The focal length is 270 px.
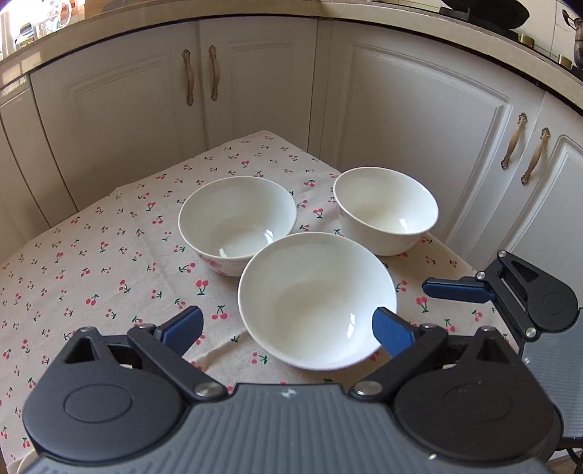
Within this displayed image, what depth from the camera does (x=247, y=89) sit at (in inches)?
24.79

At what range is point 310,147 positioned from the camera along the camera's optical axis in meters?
0.934

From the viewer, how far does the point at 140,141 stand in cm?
52.9

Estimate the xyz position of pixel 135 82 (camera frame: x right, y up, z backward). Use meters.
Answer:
(-0.326, 0.344, -0.432)

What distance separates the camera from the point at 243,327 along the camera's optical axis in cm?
22.1

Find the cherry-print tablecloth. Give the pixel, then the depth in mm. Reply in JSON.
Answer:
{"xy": [91, 276], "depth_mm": 244}

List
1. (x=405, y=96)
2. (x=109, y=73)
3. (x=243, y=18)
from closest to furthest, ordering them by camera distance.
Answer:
(x=109, y=73) → (x=243, y=18) → (x=405, y=96)

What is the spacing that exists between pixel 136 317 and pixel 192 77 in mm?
539

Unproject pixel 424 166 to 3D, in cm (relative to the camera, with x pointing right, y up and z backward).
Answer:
(35.6, 20.6, -62.9)

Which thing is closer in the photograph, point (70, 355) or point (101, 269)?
point (70, 355)

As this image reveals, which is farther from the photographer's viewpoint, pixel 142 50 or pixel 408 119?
pixel 408 119

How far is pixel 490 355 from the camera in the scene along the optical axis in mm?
71

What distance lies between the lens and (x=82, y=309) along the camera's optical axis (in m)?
0.217

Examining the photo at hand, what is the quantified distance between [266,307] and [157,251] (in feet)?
0.485

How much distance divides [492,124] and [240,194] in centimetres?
55.7

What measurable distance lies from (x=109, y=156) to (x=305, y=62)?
0.606 metres

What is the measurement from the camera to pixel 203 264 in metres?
0.265

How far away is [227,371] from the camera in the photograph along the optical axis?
0.193 meters
